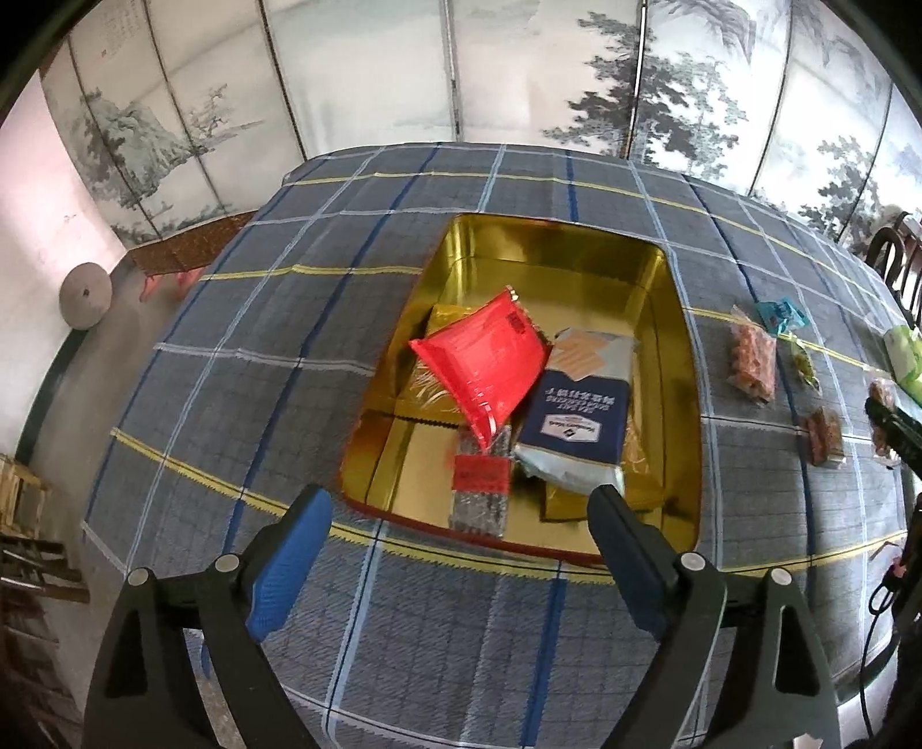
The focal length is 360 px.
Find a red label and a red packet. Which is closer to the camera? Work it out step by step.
Red label: at (483, 484), depth ≈ 16.3 cm
Red packet: at (490, 363), depth ≈ 18.8 cm
Depths: 16.3 < 18.8
Closer: red label
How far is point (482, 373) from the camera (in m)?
0.183
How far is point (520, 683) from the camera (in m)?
0.137
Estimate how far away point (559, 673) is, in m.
0.138
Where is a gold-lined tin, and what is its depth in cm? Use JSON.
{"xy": [576, 253], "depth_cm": 27.0}
